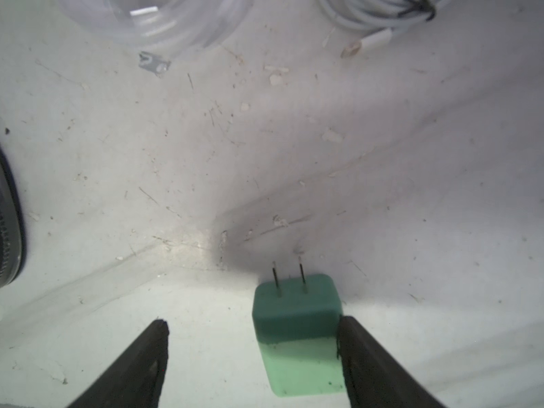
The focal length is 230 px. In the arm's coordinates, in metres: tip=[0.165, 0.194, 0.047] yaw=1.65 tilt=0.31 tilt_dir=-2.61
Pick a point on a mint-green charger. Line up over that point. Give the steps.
Mint-green charger: at (300, 329)
Spot straight below the gripper: (255, 312)
Gap right in the image ≈ 0.020 m
Gap up in the image ≈ -0.003 m
Image right, in the arm's axes = (cos(yaw), sin(yaw)) = (cos(1.65), sin(1.65)) = (-0.079, 0.997)
Image up, in the arm's axes = (-sin(yaw), cos(yaw)) = (-0.997, -0.079)
Move = gap right × image right + gap up × image up = 0.020 × (-0.079, 0.997) + (-0.003) × (-0.997, -0.079) = (0.001, 0.020) m
Target = tip + move = (0.165, 0.194) + (0.001, 0.020) = (0.166, 0.214) m
Length of the move = √(0.001² + 0.020²) = 0.02002 m
Lined up before moving (within 0.02 m)? 0.02002 ≥ 0.02, so no
